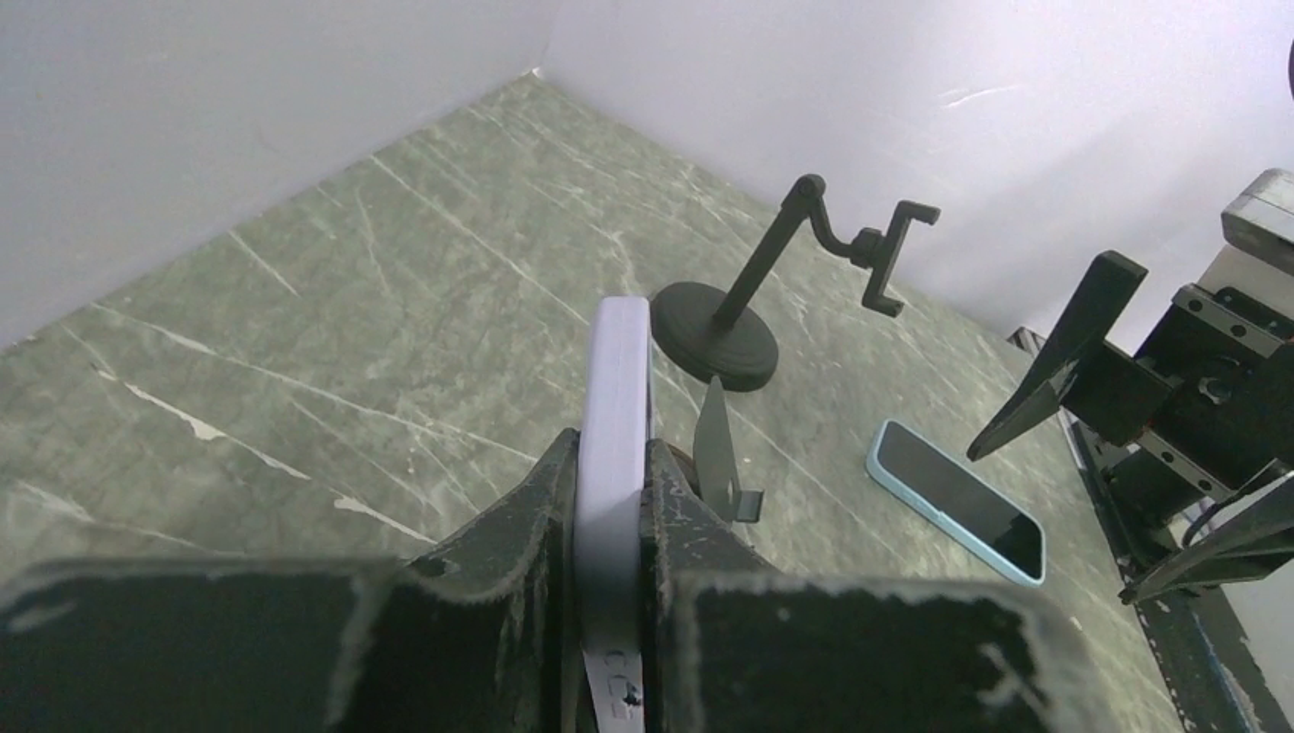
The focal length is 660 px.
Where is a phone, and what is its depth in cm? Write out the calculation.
Position in the image: (914, 469)
Edges: (874, 440), (1045, 566)
Span in pixels = √((1045 - 874)² + (566 - 440)²) = 212 px
True span ≈ 15.4 cm
Depth = focal length × true span / span in pixels = 660 × 15.4 / 212 = 47.9 cm
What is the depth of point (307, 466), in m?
0.312
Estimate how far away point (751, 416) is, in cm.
48.6
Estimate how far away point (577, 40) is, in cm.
79.7
